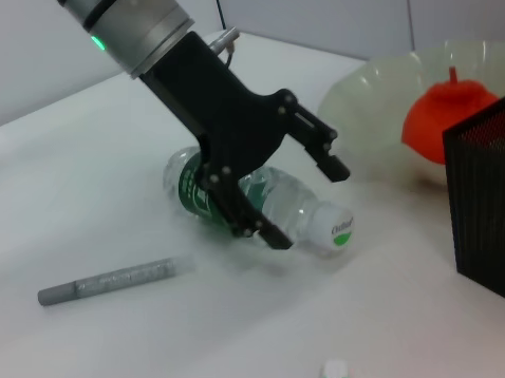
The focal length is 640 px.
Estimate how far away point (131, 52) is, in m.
0.392
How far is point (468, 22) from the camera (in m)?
0.628
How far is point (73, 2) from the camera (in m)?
0.387
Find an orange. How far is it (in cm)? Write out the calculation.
Location: (448, 112)
Edges: (415, 150), (474, 80)
Apparent size = sqrt((474 - 415)**2 + (150 - 80)**2) = 92 px
True size ~ 7.3 cm
Distance from the camera = focal length * true size / apparent size = 640 * 7.3 / 92 = 50.8 cm
